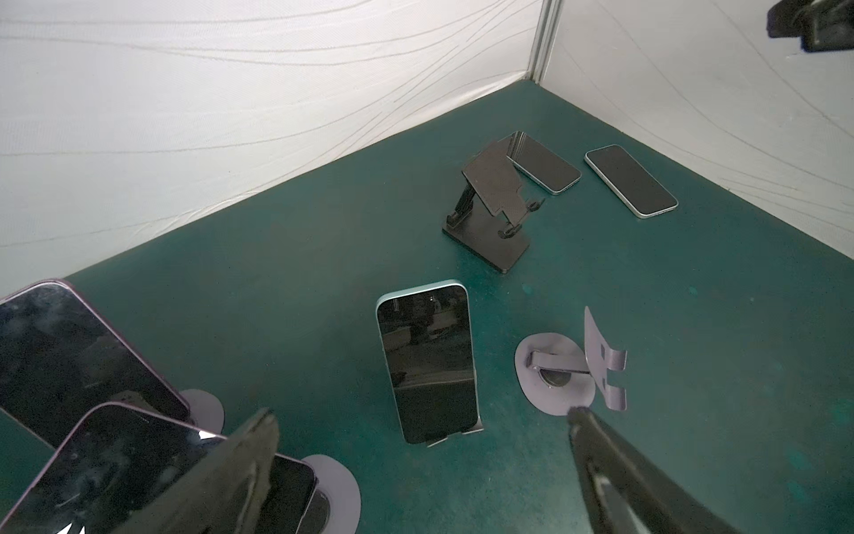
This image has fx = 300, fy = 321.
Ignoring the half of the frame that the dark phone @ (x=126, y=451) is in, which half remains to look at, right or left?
right
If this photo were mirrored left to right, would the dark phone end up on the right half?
yes
